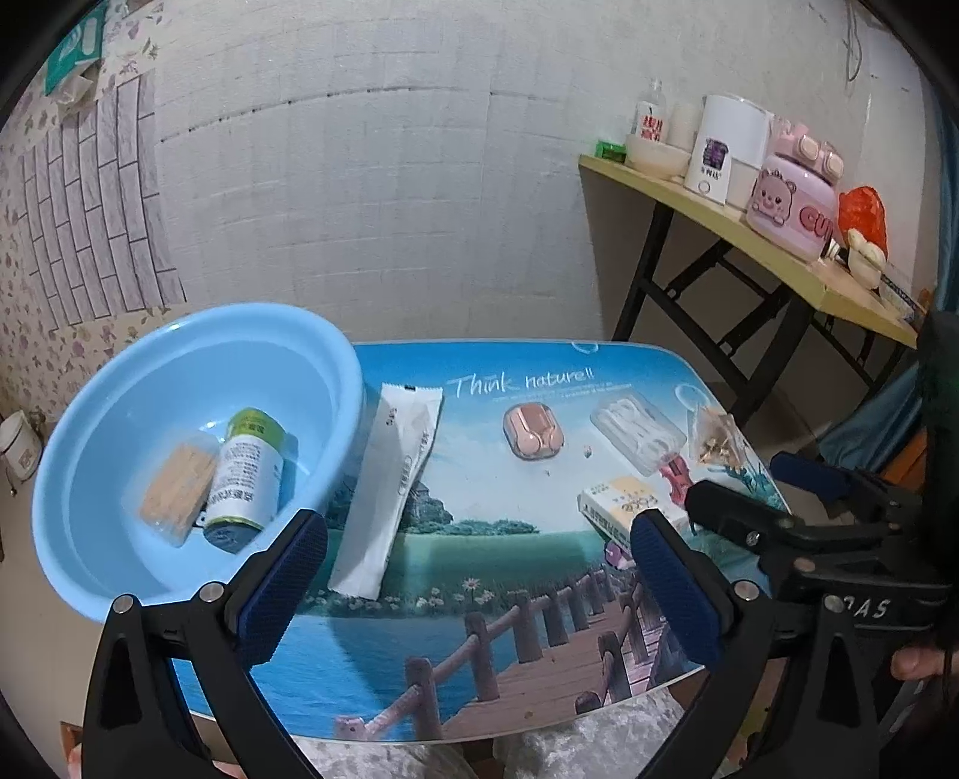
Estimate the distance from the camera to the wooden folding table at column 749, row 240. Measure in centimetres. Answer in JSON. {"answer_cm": 29.1}
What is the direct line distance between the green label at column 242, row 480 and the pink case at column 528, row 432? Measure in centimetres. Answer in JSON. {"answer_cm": 20.3}
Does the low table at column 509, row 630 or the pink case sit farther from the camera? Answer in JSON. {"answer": "pink case"}
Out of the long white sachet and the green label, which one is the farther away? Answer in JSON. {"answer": "long white sachet"}
